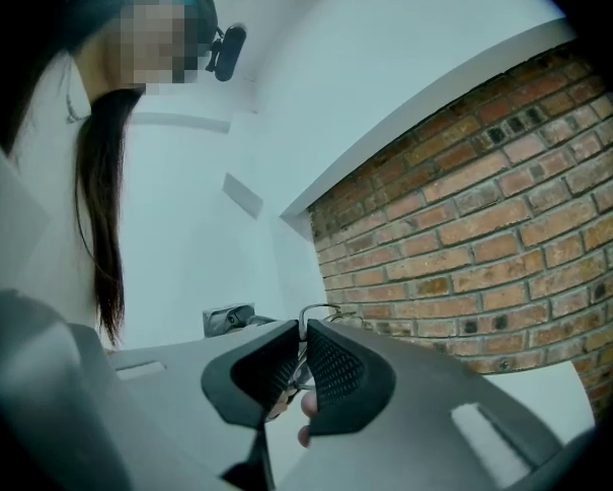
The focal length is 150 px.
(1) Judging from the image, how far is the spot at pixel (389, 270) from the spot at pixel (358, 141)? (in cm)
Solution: Looks like 37.0cm.
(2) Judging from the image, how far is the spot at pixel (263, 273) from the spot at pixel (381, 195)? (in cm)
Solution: Looks like 53.6cm.
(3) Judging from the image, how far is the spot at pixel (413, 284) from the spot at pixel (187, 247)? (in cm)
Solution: Looks like 81.4cm.
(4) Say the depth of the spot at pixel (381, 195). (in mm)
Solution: 443mm or so.
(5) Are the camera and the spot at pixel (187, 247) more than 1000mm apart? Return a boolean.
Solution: False
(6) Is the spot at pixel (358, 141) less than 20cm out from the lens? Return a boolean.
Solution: False
